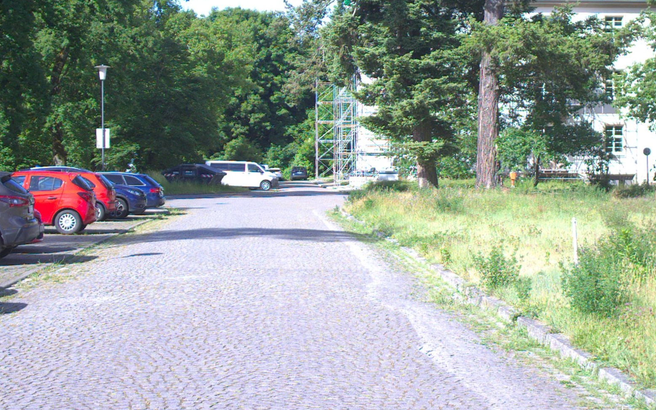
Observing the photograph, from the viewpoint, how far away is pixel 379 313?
15.4 metres

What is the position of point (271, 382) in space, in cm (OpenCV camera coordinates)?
(-40, 124, 1011)

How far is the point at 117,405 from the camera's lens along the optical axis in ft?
30.1

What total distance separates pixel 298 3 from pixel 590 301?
161 ft

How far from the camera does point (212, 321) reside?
46.7ft

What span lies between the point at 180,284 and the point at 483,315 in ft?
16.0

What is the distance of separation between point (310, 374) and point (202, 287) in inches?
309

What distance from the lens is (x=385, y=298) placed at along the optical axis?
17.3m

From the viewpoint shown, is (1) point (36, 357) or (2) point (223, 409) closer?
(2) point (223, 409)

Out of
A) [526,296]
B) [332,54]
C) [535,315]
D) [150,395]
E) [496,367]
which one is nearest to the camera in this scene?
[150,395]

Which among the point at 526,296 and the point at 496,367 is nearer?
the point at 496,367

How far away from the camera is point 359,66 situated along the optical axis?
187ft

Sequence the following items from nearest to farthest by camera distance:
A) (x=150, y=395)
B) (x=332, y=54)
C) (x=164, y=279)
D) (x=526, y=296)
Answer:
1. (x=150, y=395)
2. (x=526, y=296)
3. (x=164, y=279)
4. (x=332, y=54)

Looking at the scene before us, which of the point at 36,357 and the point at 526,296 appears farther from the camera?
the point at 526,296

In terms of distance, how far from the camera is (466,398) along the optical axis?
31.9 feet

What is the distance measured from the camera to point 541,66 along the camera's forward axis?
54.5m

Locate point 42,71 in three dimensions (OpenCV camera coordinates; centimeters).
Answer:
(-1257, -583, 6349)

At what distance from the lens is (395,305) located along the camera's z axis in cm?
1635

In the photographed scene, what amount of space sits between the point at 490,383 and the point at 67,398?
300 centimetres

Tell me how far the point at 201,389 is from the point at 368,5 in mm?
56176

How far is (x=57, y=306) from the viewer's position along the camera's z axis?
54.3 ft

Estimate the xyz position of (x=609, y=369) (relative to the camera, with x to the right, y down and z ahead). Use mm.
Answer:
(2097, 1217, 10741)

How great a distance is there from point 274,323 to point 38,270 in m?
9.10
